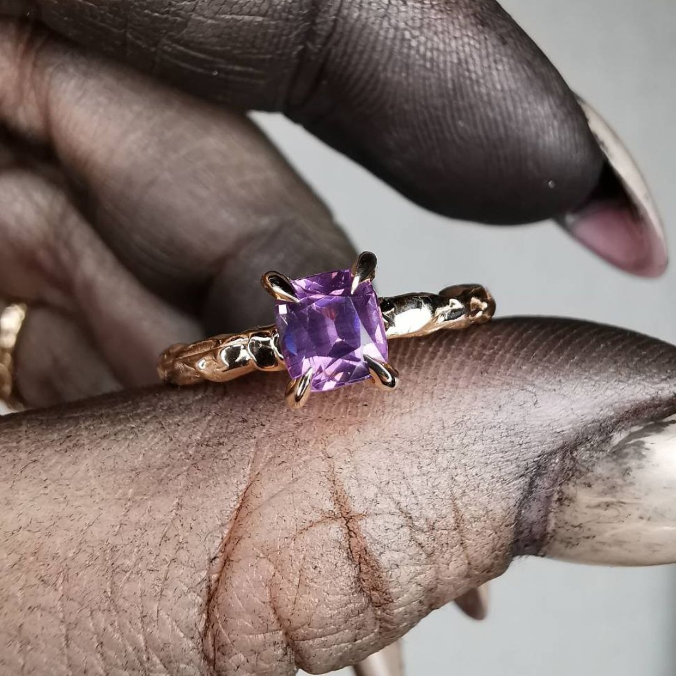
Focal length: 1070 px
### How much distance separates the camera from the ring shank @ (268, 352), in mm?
60 millimetres

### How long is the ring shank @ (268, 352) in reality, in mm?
20 millimetres

